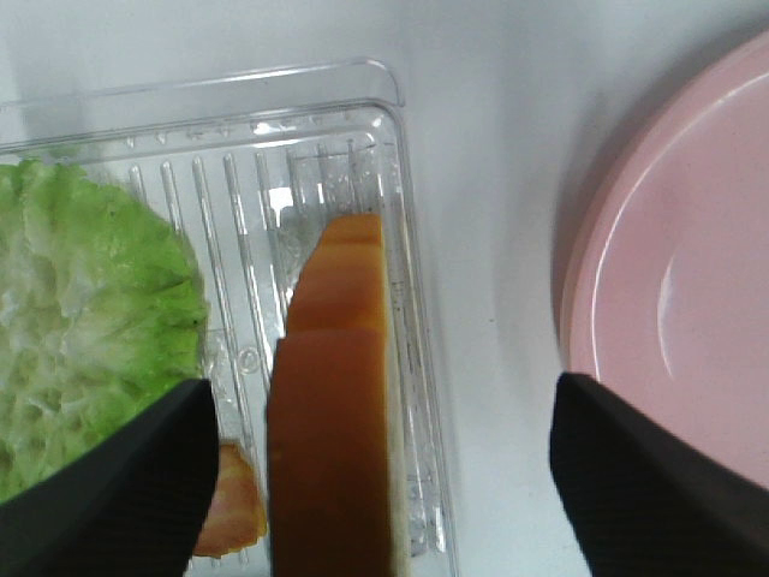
Q1. If you use the lettuce at column 102, row 303 as a reference, is the plate at column 666, row 315 on the left or the right in the photo?
A1. right

Q2. Is a 20 cm forward movement of the gripper going to undershoot the lettuce at column 102, row 303 with the fingertips? Write 1 for yes and 0 for no.
A2. 0

